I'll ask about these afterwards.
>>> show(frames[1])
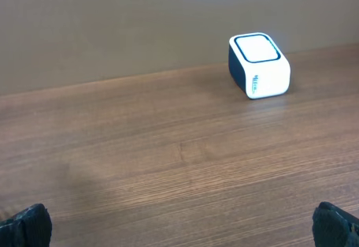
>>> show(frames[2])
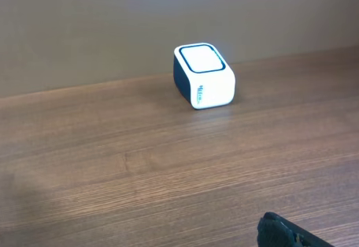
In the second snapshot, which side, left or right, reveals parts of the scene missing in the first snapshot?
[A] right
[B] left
A
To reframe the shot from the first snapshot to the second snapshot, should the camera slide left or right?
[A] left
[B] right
B
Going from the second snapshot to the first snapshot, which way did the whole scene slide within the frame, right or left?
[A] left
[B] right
B
